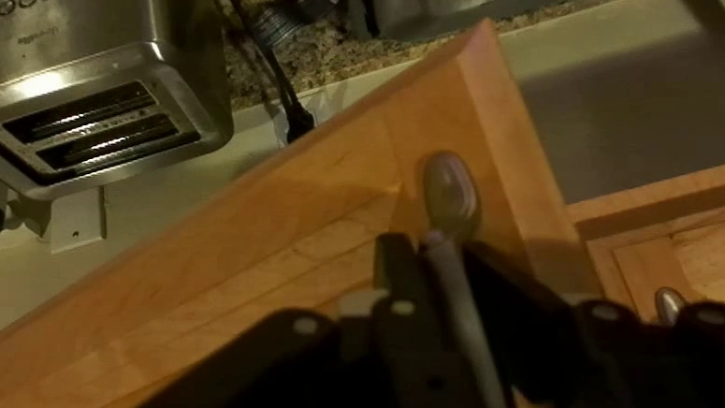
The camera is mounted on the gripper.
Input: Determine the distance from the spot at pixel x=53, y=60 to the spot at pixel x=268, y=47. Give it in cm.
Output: 21.3 centimeters
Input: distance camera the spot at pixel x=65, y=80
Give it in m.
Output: 0.609 meters
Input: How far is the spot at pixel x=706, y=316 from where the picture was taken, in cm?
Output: 12.5 centimeters
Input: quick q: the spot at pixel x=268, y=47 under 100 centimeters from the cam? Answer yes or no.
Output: Yes
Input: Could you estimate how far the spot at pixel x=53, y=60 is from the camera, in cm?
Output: 61.2 centimeters
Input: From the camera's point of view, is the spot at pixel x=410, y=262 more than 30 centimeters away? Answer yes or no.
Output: No
